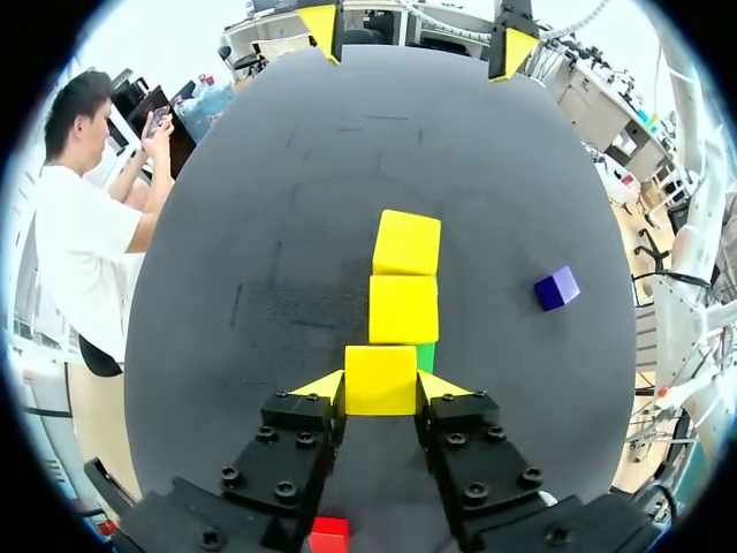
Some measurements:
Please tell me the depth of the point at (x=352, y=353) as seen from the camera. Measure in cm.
10.1 centimetres.
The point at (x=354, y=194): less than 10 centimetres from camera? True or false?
False.
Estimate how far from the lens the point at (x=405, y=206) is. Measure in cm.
22.5 centimetres.
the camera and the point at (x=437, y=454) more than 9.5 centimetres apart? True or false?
False.
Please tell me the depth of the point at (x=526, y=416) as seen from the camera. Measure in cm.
16.7 centimetres.
